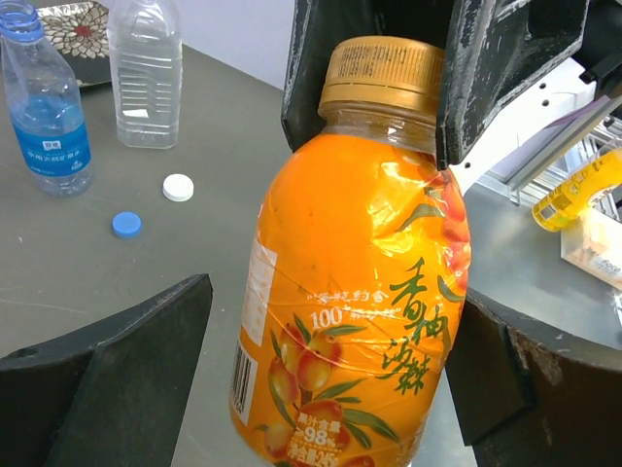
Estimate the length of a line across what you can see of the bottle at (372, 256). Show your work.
Real span ≈ 5.9 cm
Endpoints: (254, 239), (469, 271)
Apparent span = √((469 − 254)² + (271 − 239)²) = 217 px
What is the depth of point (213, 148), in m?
0.59
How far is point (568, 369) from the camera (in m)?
0.07
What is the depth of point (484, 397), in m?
0.10
